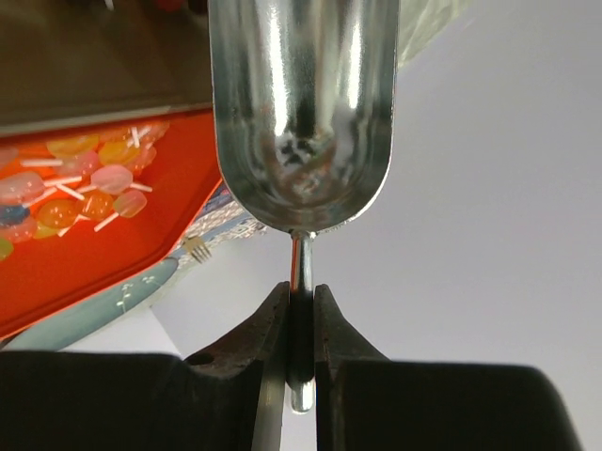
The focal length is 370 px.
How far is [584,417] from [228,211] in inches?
21.38

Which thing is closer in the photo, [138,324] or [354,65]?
[354,65]

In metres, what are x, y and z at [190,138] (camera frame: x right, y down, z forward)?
(-0.075, -0.054, 0.234)

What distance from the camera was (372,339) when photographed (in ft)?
2.024

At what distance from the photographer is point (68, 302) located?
0.831 ft

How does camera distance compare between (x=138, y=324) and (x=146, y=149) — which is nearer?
(x=146, y=149)

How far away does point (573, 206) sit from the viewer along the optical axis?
42.2cm

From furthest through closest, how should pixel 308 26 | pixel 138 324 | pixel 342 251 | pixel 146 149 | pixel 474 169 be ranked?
pixel 138 324
pixel 342 251
pixel 474 169
pixel 146 149
pixel 308 26

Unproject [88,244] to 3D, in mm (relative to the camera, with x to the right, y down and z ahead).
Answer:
(-162, 15, 270)

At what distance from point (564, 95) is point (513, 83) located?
0.176 feet

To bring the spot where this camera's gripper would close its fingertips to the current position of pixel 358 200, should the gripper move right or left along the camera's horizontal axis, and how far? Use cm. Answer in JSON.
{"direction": "right", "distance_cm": 2.3}

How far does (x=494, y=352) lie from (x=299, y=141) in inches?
20.32

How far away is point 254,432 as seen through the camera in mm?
70

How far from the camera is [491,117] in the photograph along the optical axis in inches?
17.31

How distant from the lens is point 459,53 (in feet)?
1.429

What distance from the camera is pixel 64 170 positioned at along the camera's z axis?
0.211 meters

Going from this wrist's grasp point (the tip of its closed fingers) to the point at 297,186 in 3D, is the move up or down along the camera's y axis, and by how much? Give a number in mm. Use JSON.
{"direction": "up", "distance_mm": 31}

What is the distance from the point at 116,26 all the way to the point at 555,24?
429mm

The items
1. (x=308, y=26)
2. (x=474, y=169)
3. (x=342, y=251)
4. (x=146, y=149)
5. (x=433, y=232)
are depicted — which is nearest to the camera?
(x=308, y=26)

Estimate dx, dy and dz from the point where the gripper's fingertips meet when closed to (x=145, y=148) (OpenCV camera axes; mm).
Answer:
(-99, -67, 87)

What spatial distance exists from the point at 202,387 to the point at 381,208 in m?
0.522

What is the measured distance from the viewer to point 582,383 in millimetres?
468

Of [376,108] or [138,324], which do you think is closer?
[376,108]

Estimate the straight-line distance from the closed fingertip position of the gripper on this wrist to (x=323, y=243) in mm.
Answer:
473

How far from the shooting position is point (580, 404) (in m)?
0.477

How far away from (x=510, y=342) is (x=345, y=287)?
0.251m

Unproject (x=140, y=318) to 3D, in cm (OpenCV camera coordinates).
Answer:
(-36.0, 20.4, 78.8)
